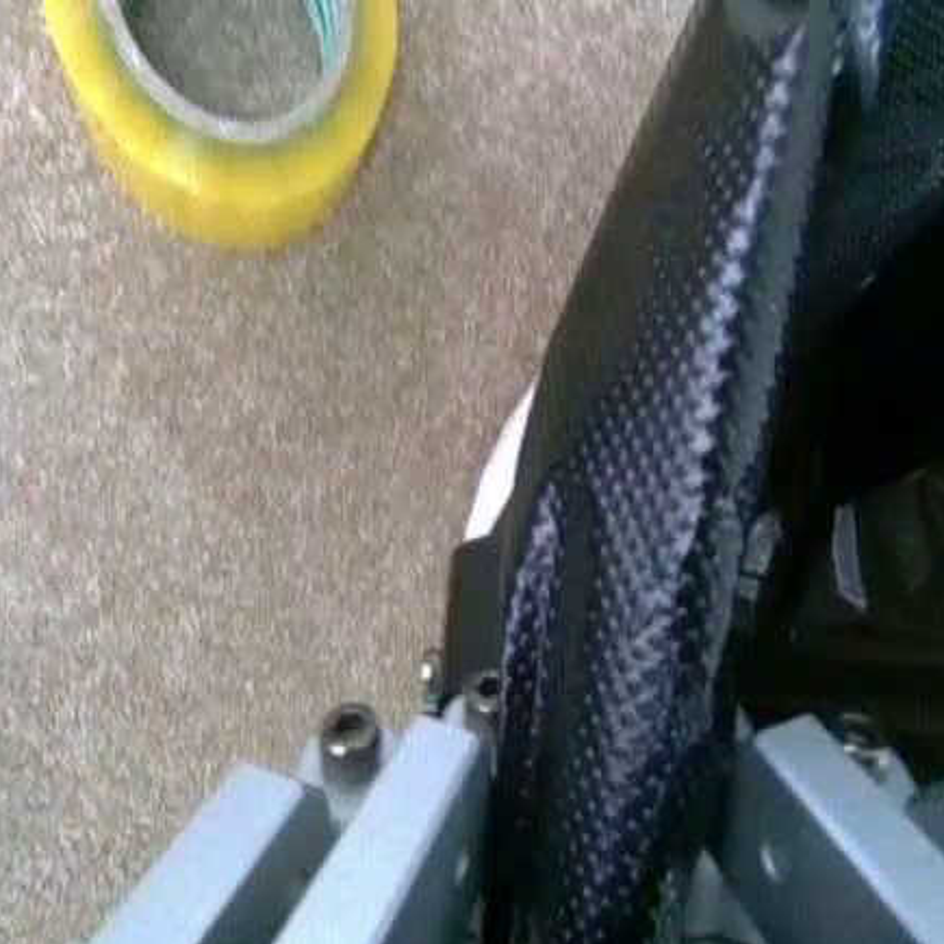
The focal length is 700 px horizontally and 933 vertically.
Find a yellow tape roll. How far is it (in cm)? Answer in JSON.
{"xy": [228, 183], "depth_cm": 25.0}
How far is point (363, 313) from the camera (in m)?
0.306
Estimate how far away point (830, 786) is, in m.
0.077
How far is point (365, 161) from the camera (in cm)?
30.7
